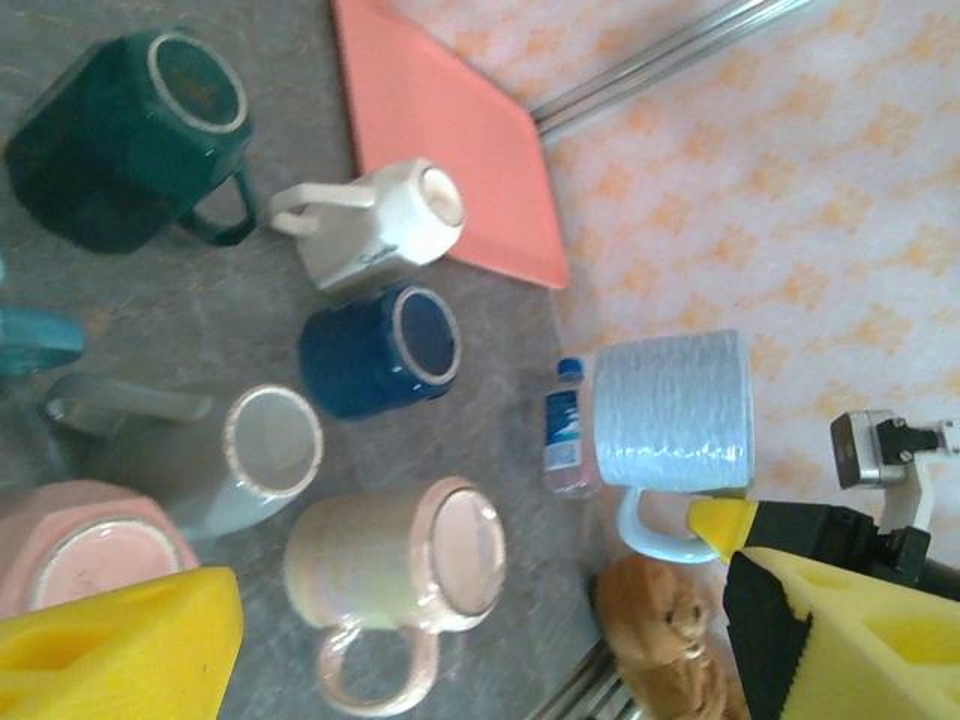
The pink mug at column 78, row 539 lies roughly 6 in from the fingertips.
